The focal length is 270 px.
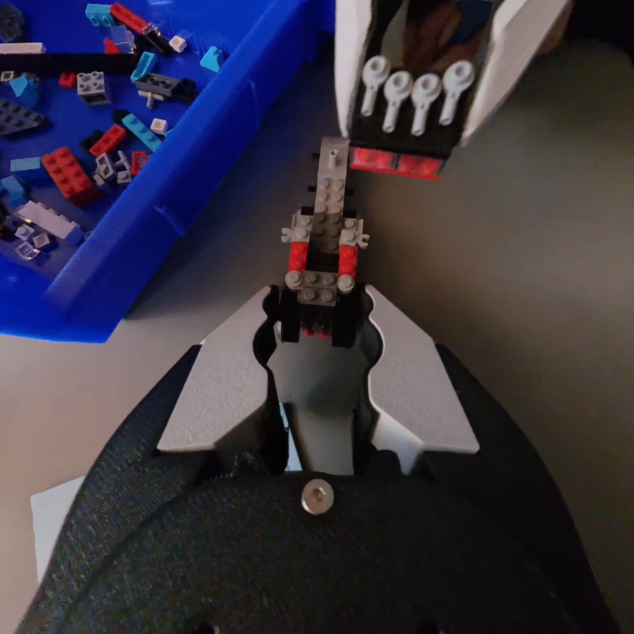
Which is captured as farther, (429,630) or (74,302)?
(74,302)

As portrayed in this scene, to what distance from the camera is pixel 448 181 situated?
17.6 cm

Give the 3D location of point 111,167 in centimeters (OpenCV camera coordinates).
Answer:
(-12.3, -9.0, 16.0)

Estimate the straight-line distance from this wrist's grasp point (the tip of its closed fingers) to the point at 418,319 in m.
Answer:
0.062

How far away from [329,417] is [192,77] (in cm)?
24.3

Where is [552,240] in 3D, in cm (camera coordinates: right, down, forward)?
(14.9, -4.8, 16.8)

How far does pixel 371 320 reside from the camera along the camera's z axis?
0.342ft

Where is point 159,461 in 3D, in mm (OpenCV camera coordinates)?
(-36, 33, 60)

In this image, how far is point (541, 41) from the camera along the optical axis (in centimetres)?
7.6

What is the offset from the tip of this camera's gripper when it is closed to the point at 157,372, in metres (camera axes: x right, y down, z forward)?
(-0.087, 0.046, -0.008)

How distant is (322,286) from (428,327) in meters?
0.073

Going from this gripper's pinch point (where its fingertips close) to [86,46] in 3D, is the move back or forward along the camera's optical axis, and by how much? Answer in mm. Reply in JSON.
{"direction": "forward", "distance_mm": 35}

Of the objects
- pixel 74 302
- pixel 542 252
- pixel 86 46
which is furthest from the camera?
pixel 86 46

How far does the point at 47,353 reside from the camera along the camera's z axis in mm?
144

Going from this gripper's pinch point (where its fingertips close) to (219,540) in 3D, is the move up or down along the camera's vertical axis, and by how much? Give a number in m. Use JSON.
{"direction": "down", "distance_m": 0.054}

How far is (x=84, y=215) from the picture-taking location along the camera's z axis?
0.527 ft

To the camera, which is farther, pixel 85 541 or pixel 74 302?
pixel 74 302

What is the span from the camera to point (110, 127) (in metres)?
0.166

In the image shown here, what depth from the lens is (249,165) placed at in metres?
0.175

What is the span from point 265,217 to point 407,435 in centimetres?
14.7

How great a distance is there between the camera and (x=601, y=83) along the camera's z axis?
0.647ft

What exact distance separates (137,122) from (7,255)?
0.359 ft

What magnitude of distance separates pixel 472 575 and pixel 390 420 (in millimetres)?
30

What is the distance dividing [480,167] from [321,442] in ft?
0.662

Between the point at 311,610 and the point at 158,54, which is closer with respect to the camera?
the point at 311,610

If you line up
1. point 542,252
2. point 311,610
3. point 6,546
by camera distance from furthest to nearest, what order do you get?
point 542,252 > point 6,546 > point 311,610

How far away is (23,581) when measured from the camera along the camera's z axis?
121 millimetres
